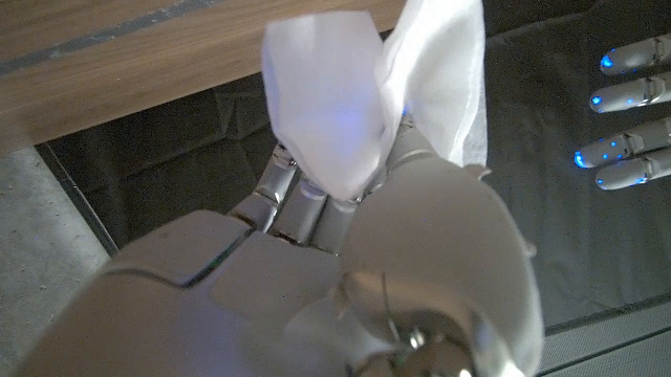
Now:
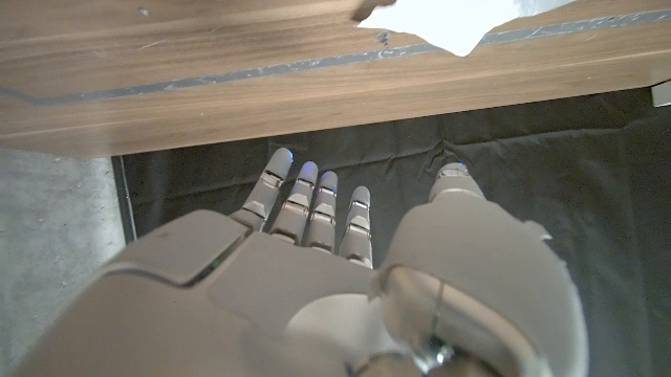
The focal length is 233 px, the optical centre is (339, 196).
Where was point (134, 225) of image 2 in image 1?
[96, 214]
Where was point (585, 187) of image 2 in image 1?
[547, 85]
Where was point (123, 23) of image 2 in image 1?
out of view
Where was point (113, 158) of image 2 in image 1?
[38, 147]
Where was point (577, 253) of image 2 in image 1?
[536, 152]
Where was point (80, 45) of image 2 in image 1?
out of view
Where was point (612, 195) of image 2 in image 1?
[572, 88]
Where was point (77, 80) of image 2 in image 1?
out of view
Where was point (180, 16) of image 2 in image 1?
out of view
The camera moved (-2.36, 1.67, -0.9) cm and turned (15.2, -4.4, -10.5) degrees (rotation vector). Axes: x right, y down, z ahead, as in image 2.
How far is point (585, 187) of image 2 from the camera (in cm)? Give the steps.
In image 1: (547, 85)
Lens distortion: small, but non-square pixels can throw off triangulation
Depth ≈ 50.1 cm
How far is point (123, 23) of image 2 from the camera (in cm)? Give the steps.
In image 1: out of view, so can't triangulate
Depth ≈ 18.3 cm
